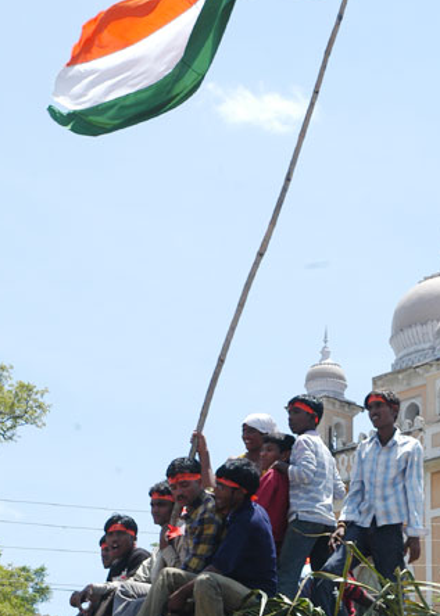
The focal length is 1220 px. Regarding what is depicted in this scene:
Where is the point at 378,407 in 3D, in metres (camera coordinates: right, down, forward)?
(0.88, 0.55, 6.77)

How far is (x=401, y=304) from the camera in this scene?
38.1m

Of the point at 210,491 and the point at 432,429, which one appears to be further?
the point at 432,429

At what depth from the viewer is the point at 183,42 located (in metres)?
8.88

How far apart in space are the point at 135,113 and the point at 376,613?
503cm

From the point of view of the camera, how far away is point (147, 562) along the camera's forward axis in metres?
6.64

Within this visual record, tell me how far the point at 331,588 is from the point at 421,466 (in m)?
1.20

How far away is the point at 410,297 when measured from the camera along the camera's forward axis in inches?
1496

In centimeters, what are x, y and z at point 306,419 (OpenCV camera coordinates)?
(49, 63, 691)

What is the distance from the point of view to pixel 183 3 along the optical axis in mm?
9089

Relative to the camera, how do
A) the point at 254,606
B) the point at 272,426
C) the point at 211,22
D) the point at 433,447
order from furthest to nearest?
the point at 433,447, the point at 211,22, the point at 272,426, the point at 254,606

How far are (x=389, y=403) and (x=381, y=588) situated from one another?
2.00 m

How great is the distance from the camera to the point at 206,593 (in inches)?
186

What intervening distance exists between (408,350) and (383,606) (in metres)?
32.7

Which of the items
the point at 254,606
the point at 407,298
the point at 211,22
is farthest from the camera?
the point at 407,298

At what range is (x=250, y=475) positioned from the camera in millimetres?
5442

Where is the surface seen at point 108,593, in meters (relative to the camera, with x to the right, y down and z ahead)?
(-0.55, 1.42, 6.07)

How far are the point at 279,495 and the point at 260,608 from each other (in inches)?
74.4

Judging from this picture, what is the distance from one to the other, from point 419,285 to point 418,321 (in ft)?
5.27

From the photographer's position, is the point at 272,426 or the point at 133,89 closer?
the point at 272,426

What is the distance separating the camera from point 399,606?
464 cm

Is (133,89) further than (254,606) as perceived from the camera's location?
Yes

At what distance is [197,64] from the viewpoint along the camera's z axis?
884 centimetres
